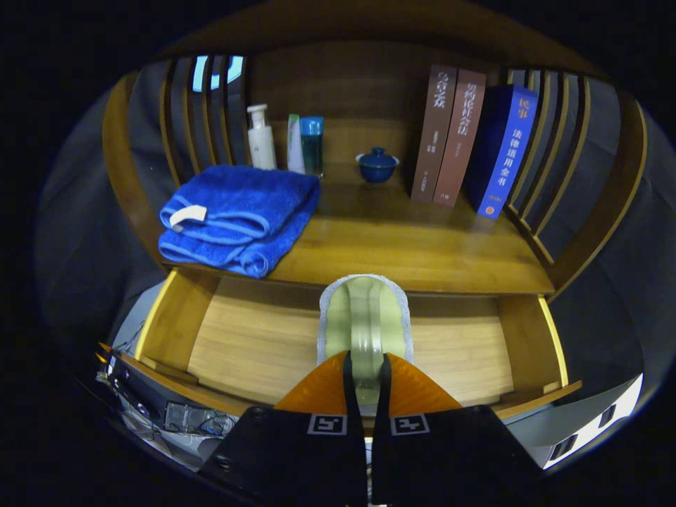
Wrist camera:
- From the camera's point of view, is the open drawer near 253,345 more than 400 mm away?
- No.
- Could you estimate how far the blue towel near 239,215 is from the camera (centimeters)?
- I'd say 23.1 cm.
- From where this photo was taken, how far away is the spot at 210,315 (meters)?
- Maybe 0.329 m.
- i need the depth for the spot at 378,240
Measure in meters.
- I'd estimate 0.281 m.
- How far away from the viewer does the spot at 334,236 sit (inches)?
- The camera is 11.3 in from the spot at 334,236.
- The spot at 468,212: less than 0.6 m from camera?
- Yes.
